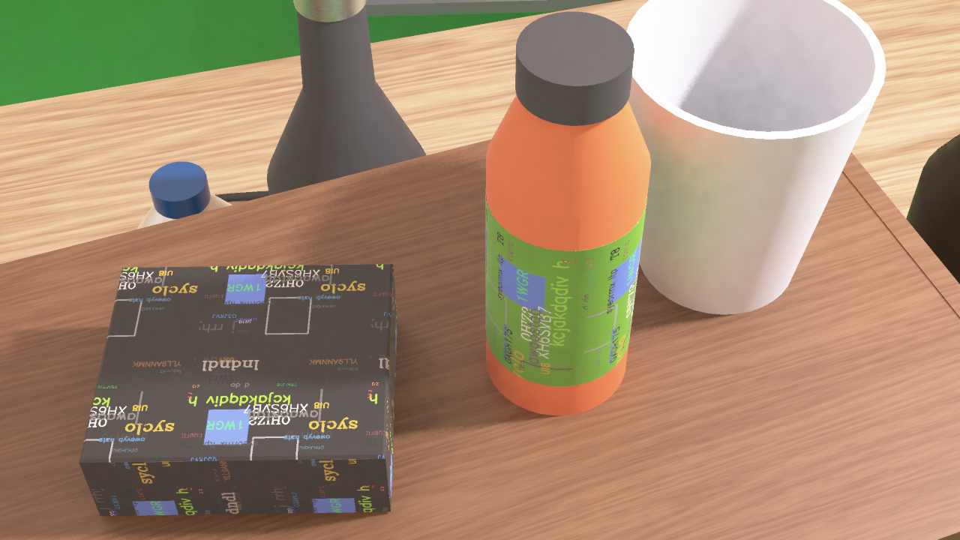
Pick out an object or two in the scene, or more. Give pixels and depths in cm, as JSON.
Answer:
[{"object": "cup", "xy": [735, 181], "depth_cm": 38.8}, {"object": "box", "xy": [246, 391], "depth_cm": 38.8}]

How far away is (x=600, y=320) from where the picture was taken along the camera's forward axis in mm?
387

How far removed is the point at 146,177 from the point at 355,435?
22.00 inches

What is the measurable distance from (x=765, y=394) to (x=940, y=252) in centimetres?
15.7

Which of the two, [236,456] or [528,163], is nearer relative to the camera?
[528,163]

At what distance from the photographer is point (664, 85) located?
436 millimetres

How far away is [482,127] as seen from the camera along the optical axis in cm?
92.5

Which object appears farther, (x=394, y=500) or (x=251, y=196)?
(x=251, y=196)

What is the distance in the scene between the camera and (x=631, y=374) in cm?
42.8

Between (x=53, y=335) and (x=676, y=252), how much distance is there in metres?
0.205

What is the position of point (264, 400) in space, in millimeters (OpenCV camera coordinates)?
(-62, 38, 386)

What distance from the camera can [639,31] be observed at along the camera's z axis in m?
0.408

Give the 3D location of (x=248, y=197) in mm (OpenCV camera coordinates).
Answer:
(-151, -47, 874)

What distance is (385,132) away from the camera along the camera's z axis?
1.946 feet

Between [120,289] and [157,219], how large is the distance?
0.299 meters

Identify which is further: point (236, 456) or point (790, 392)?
point (790, 392)

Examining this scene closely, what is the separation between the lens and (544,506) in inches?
15.58

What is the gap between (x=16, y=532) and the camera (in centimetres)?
39.0
